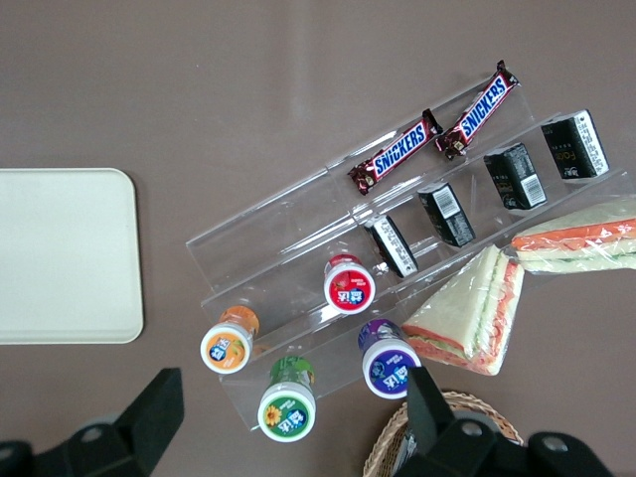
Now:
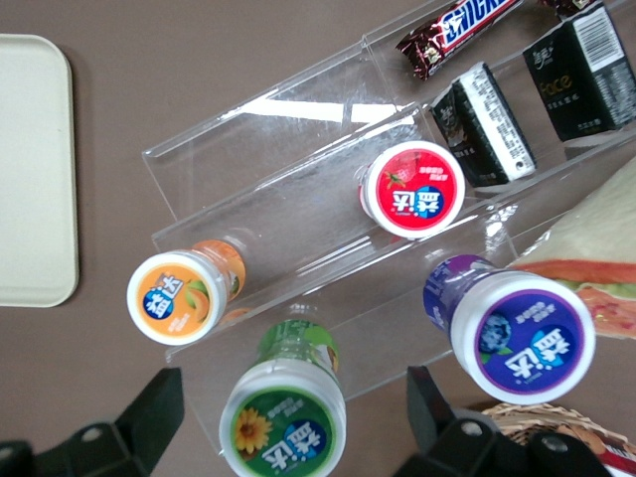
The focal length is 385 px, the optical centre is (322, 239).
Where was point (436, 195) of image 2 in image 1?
[360, 292]
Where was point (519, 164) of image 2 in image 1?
[408, 268]
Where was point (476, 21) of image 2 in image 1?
[395, 161]
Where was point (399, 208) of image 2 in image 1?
[341, 300]
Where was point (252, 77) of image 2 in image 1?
[255, 189]
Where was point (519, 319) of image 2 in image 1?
[387, 362]
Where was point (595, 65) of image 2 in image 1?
[446, 215]
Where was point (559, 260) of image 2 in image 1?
[418, 327]
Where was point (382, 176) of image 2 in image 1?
[331, 284]
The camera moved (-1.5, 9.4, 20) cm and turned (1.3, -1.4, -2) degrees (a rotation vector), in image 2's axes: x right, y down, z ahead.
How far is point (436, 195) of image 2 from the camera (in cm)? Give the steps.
Match in image 1: (360, 292)
Lens distortion: small
With the camera's turn undone = (360, 292) rotated by (-1.3, 1.4, 2) degrees = (368, 303)
Disparity in y = 303 - 195 = 108 px
Pixels from centre = 303 - 239 = 64 px
Depth = (focal length * move down - pixels from centre * move ahead) / disparity = (385 * 9.4 - 64 * 20) / 108 = (3619 - 1280) / 108 = 2339 / 108 = 21.7 cm
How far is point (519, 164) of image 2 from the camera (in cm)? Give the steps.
Match in image 1: (408, 268)
Lens distortion: small
With the camera's turn undone = (408, 268) rotated by (-1.3, 1.4, 2) degrees = (417, 280)
Disparity in y = 280 - 164 = 116 px
Pixels from centre = 280 - 239 = 41 px
Depth = (focal length * move down - pixels from centre * move ahead) / disparity = (385 * 9.4 - 41 * 20) / 116 = (3619 - 820) / 116 = 2799 / 116 = 24.1 cm
